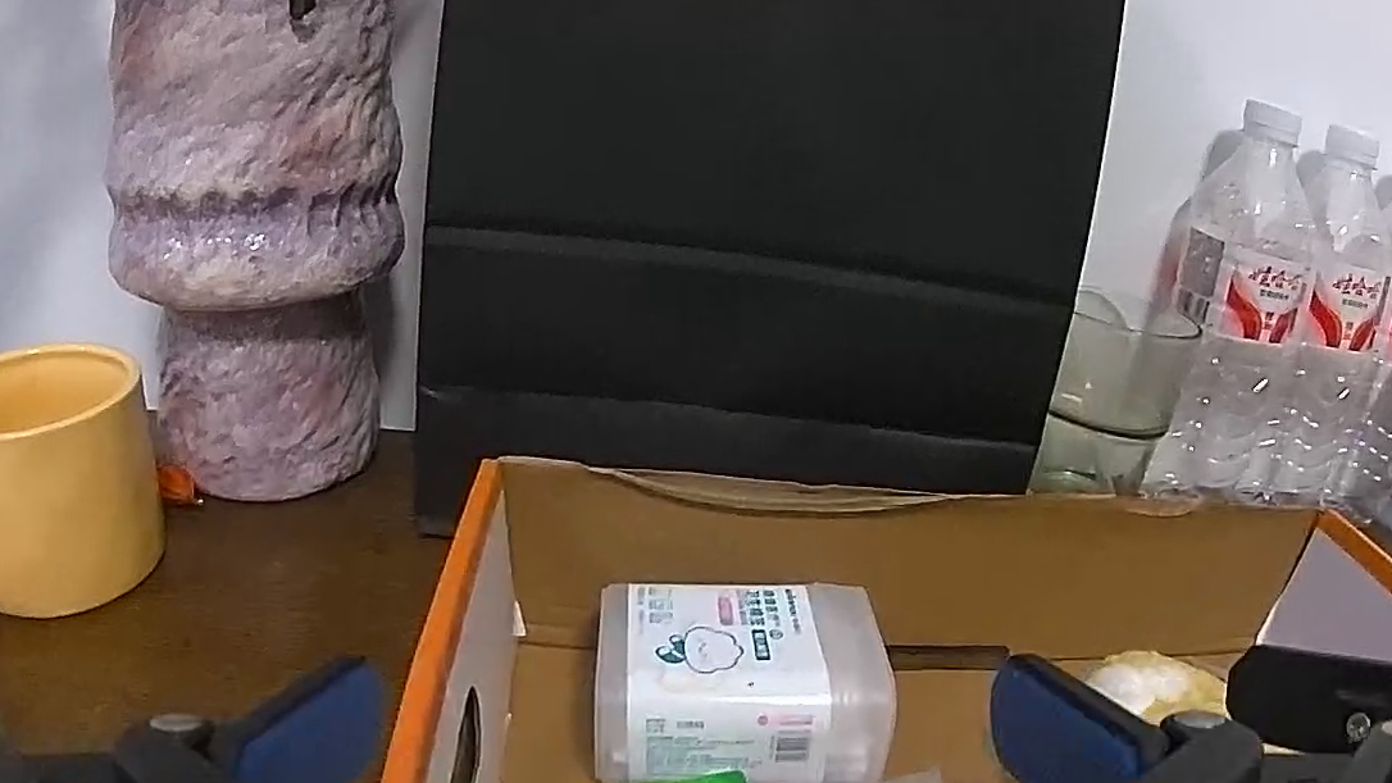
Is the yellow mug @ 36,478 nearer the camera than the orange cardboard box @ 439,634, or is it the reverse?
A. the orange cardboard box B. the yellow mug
A. the orange cardboard box
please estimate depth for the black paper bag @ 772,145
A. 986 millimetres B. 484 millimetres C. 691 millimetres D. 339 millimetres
D. 339 millimetres
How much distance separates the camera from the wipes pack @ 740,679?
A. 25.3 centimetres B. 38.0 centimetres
A. 25.3 centimetres
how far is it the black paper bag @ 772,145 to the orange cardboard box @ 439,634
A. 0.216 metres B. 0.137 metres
A. 0.216 metres
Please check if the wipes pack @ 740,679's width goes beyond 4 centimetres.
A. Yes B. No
A. Yes
